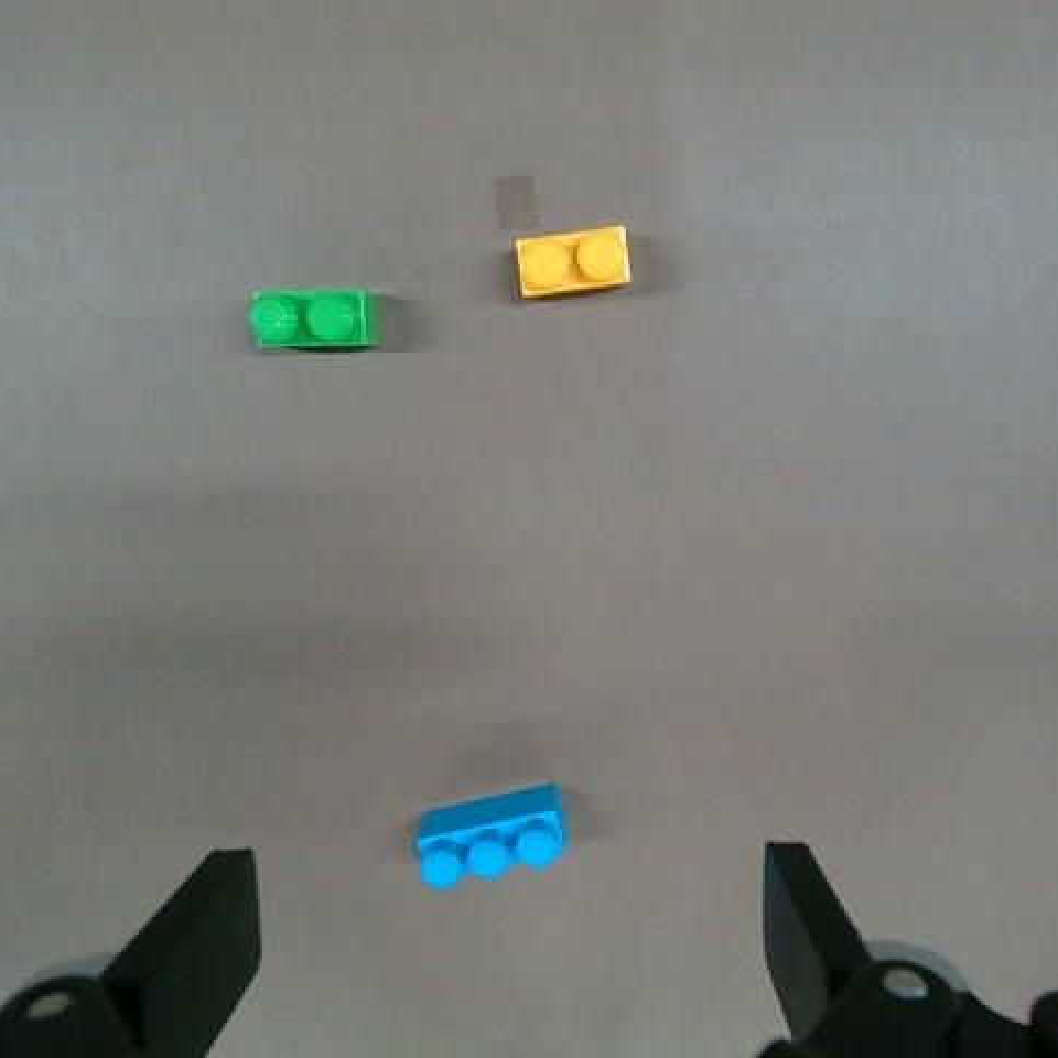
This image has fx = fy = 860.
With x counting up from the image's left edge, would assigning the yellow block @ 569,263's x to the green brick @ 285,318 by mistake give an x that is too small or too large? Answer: too large
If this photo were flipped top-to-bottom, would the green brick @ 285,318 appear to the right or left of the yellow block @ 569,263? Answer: left
